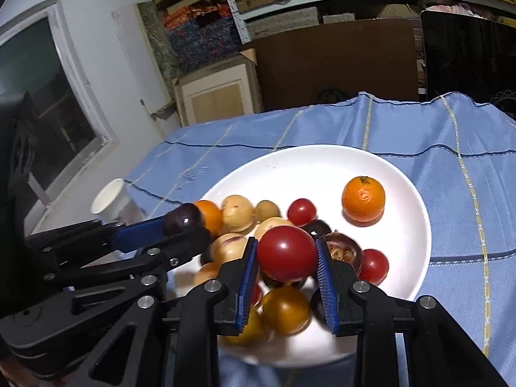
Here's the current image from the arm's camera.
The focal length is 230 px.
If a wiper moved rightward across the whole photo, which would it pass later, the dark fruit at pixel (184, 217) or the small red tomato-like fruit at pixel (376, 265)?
the small red tomato-like fruit
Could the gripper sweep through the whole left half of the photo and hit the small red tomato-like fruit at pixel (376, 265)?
no
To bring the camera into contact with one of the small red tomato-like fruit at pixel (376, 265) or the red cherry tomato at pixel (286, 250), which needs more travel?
the small red tomato-like fruit
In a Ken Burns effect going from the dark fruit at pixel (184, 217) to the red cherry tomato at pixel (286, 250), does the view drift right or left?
right
